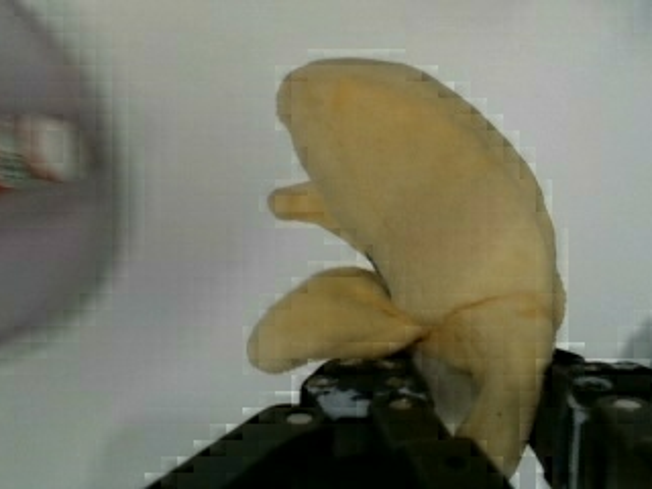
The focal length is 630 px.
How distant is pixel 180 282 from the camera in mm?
393

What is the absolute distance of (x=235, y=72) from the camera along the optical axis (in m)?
0.38

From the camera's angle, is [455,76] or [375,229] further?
[455,76]

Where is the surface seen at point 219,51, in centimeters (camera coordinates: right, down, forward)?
(-6.4, -11.5, 37.3)

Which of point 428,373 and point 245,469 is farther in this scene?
point 428,373

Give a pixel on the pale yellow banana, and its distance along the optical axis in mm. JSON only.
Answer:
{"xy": [435, 245], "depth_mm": 153}

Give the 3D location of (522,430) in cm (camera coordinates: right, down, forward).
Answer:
(4.4, 4.1, 14.0)

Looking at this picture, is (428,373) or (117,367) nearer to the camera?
(428,373)

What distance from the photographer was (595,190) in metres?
0.39

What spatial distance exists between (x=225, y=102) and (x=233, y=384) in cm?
17.4

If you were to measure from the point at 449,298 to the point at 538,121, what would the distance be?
272mm

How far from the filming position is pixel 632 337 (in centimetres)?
39.0

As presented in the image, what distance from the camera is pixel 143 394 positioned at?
15.54 inches

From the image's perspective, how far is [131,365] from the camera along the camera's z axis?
1.296ft

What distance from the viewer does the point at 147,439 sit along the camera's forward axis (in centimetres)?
39.4

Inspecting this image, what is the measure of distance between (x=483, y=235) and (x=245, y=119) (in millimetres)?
257

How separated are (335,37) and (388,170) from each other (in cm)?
24.7

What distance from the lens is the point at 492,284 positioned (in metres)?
0.15
